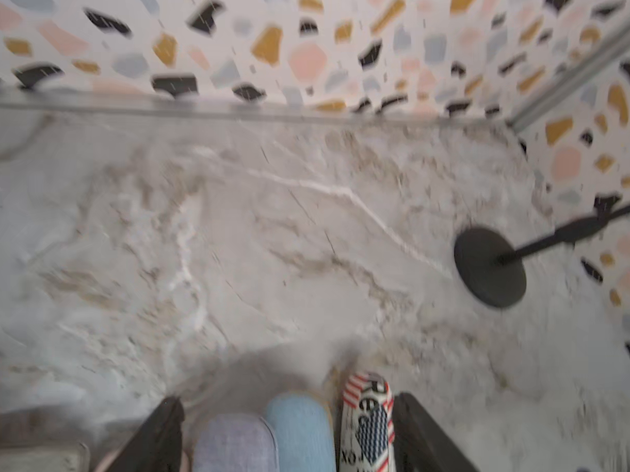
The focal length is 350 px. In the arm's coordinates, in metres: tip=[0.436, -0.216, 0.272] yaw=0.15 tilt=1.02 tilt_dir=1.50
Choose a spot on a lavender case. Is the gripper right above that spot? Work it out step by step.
Lavender case: at (233, 463)
Going straight down, the gripper lands at: (188, 421)
Gap right in the image: about 0.027 m
Gap up in the image: about -0.024 m
Image right, in the arm's axes = (cos(yaw), sin(yaw)) = (cos(0.15), sin(0.15)) = (0.989, 0.149)
Image up, in the arm's axes = (-sin(yaw), cos(yaw)) = (-0.149, 0.989)
Move = gap right * image right + gap up * image up = 0.027 * (0.989, 0.149) + (-0.024) * (-0.149, 0.989) = (0.030, -0.020) m
Goal = tip + move = (0.436, -0.216) + (0.030, -0.020) = (0.466, -0.236) m
Length of the move = sqrt(0.030^2 + (-0.020)^2) = 0.036 m
Lined up (within 0.02 m)? 0.036 >= 0.02, so no
